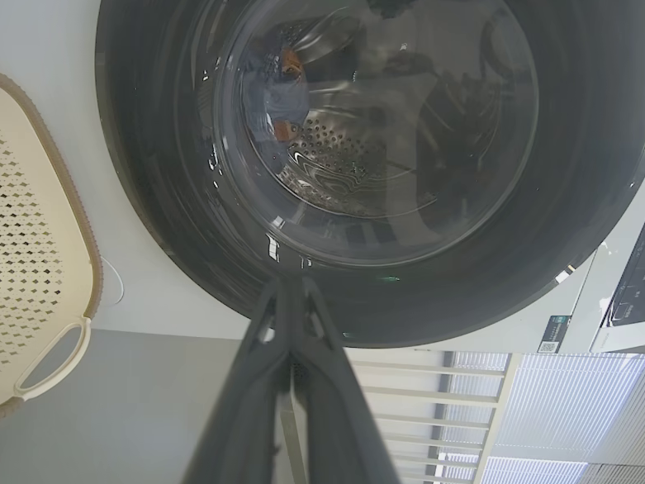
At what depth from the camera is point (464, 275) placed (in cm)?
41.4

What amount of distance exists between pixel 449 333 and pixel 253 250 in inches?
8.74

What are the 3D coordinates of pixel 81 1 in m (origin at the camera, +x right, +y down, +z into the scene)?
(-0.214, -0.213, 0.328)

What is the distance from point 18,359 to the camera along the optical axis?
1.325ft

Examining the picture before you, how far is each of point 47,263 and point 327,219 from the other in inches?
13.25

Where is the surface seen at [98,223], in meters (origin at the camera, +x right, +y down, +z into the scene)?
(-0.266, -0.021, 0.467)

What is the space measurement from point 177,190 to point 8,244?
0.810 ft

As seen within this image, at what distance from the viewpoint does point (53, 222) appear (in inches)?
17.35

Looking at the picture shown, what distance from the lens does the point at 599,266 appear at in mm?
423

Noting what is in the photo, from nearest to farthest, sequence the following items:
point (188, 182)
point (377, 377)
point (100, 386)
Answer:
point (188, 182) → point (100, 386) → point (377, 377)

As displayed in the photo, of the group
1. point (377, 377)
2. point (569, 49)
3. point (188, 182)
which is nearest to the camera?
point (569, 49)

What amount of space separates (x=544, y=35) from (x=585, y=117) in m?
0.070

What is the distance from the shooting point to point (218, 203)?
40.7 centimetres

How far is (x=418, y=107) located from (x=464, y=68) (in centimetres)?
5.5

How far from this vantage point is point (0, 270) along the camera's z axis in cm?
46.4

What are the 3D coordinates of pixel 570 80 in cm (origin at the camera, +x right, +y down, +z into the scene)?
(18.9, -12.3, 30.6)

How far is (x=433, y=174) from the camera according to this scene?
414mm

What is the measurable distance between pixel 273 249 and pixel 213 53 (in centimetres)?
20.4

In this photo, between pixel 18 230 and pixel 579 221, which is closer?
pixel 579 221

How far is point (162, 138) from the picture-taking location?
35.5 cm

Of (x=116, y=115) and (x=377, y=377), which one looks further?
(x=377, y=377)

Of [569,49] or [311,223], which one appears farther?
[311,223]

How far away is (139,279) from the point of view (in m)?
0.513
